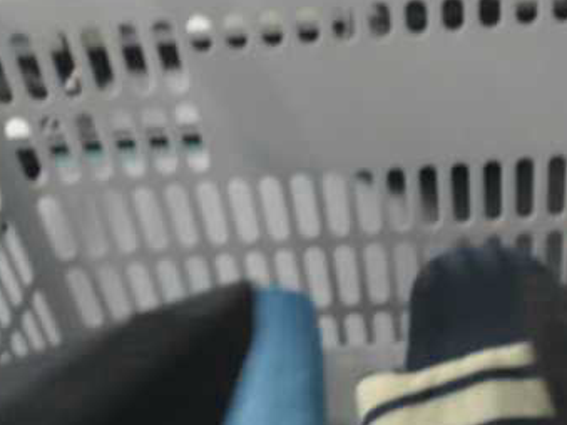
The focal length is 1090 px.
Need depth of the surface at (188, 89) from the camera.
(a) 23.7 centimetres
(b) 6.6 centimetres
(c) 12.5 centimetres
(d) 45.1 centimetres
(d) 45.1 centimetres
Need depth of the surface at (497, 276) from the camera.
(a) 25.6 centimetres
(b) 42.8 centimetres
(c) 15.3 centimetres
(b) 42.8 centimetres
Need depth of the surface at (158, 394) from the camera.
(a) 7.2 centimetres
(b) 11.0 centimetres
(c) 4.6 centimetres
(b) 11.0 centimetres
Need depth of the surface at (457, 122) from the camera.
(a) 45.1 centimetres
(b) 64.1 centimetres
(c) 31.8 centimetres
(a) 45.1 centimetres
